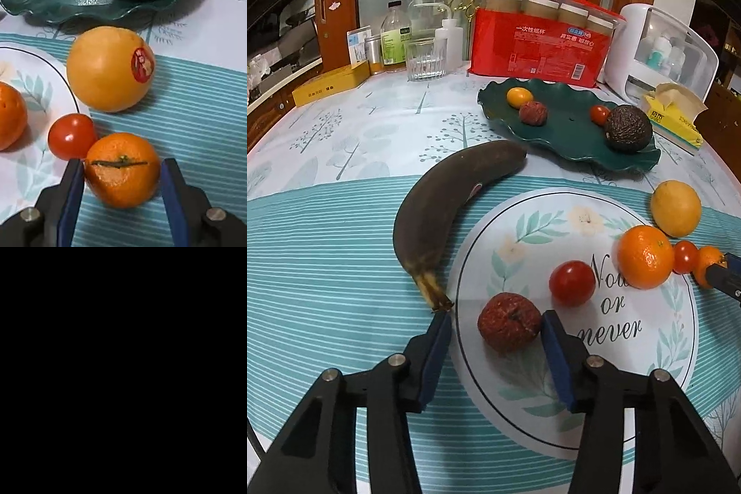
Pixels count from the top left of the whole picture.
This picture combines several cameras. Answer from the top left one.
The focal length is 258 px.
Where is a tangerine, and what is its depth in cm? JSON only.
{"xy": [123, 169], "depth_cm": 11.8}
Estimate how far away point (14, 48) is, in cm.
21.1
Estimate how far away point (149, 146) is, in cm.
12.8
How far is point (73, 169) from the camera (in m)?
0.11
